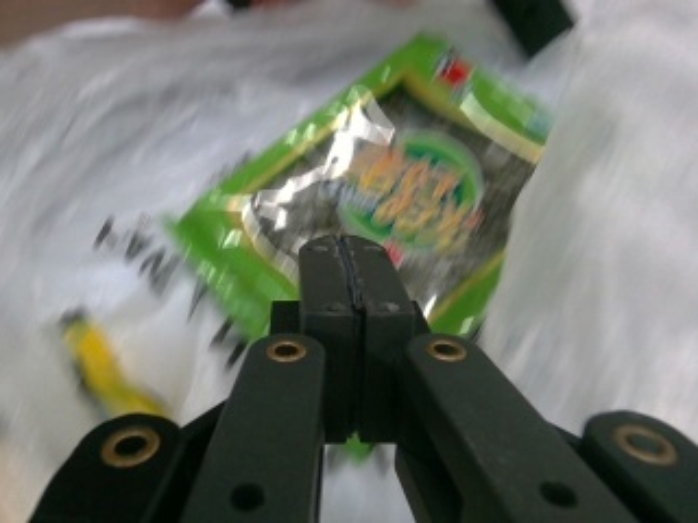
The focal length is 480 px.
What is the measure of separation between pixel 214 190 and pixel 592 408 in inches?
5.88

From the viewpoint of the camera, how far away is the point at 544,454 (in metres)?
0.052

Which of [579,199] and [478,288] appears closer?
[478,288]

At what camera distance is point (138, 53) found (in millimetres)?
251

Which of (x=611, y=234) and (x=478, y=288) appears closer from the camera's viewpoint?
(x=478, y=288)

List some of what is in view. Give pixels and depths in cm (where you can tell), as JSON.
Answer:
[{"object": "crinkled clear plastic bag", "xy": [14, 164]}, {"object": "glossy green snack packet", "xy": [395, 184], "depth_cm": 17.7}]

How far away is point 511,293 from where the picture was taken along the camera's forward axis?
169 millimetres

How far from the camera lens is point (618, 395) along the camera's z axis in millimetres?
151

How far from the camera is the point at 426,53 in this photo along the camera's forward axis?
0.197 metres

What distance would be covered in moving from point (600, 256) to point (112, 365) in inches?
7.15

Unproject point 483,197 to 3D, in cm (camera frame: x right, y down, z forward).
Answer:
(4.6, -2.2, 16.9)

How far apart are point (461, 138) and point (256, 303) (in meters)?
0.097

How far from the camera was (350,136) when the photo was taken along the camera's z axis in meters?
0.188

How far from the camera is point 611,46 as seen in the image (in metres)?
0.220

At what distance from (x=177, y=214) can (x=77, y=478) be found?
15.7 centimetres

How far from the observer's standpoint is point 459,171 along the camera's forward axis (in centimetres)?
17.5

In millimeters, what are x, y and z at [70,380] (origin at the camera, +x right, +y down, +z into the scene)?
(-106, 45, 172)
